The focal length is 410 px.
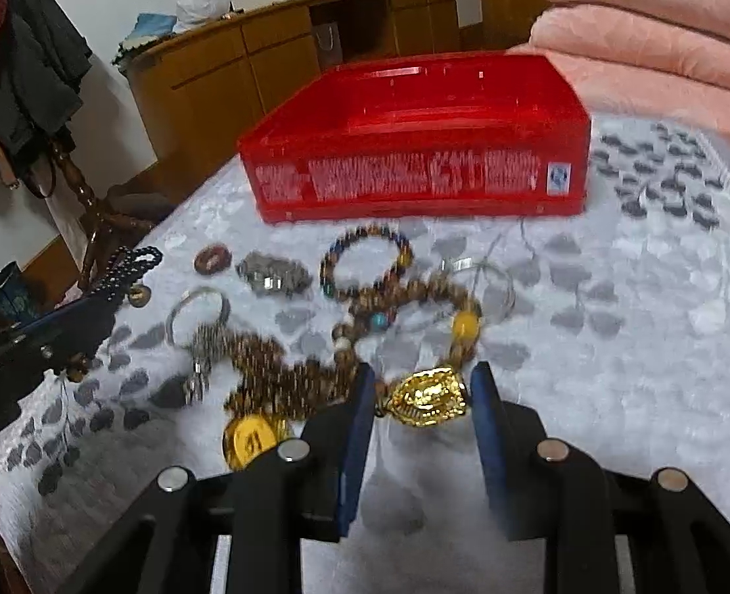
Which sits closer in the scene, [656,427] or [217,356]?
[656,427]

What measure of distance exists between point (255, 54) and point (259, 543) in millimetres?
1798

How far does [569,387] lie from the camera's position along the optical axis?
0.520 ft

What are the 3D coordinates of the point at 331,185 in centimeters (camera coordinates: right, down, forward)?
(-2.4, -7.5, 26.9)

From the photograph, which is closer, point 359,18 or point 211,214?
point 211,214

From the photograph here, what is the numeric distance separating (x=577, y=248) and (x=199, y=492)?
0.754 feet

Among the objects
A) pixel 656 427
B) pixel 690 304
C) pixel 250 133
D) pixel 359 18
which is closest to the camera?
pixel 656 427

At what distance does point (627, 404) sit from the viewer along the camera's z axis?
0.143m

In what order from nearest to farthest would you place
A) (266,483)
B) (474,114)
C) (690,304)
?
(266,483)
(690,304)
(474,114)

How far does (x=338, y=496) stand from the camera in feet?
0.221

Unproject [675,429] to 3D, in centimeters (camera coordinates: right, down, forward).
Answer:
(12.9, 5.9, 12.7)

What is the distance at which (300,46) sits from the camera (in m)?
1.573

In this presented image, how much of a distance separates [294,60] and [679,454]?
6.254ft

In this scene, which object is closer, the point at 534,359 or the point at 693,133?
the point at 534,359

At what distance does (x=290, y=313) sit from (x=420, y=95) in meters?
0.314

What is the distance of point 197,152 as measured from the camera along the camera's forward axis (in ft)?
4.767

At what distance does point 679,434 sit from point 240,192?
381 mm

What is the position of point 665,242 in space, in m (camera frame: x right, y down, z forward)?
(0.189, -0.033, 0.203)

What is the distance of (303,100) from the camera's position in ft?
1.190

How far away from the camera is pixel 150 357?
0.754 ft

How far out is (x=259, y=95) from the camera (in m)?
1.538

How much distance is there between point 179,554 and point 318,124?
40.8 centimetres

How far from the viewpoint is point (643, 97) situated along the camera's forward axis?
0.543m
